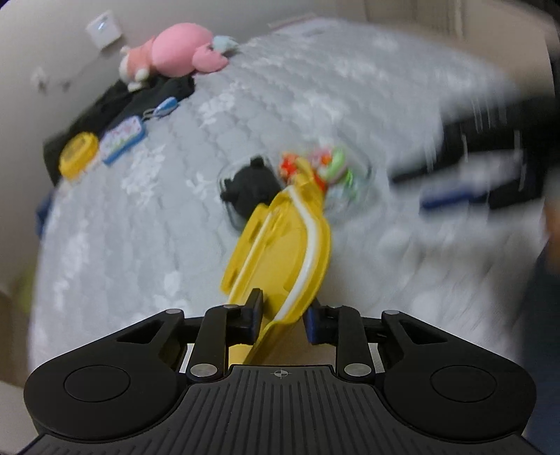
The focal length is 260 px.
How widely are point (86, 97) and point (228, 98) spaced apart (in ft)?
2.959

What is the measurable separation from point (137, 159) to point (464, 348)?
68.0cm

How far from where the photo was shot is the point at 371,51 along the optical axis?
62.8cm

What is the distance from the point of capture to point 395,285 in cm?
26.1

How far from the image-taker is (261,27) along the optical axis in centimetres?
101.2

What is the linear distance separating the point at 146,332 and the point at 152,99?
815 mm

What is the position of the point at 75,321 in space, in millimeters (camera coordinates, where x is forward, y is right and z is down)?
(327, -354, 154)

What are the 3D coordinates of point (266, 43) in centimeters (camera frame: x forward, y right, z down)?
(87.2, -6.0, -76.9)

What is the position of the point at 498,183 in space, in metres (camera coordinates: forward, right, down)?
(0.143, 0.162, -0.036)

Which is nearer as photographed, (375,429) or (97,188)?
(375,429)

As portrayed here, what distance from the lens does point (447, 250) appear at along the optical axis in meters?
0.265

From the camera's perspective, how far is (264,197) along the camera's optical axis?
0.307 m

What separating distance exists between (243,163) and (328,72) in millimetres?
378

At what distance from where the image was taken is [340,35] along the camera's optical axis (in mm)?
776

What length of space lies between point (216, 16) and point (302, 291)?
1.332 meters

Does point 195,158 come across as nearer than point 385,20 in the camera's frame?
Yes

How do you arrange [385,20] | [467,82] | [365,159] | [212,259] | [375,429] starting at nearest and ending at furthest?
[375,429] → [212,259] → [365,159] → [467,82] → [385,20]

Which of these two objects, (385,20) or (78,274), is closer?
(78,274)

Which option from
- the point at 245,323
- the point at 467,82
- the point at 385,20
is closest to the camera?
the point at 245,323

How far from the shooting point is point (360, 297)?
0.265m

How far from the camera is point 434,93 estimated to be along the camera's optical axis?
44.2cm

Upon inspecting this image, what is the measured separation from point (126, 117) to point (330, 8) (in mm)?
1200

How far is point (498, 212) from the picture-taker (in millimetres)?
149
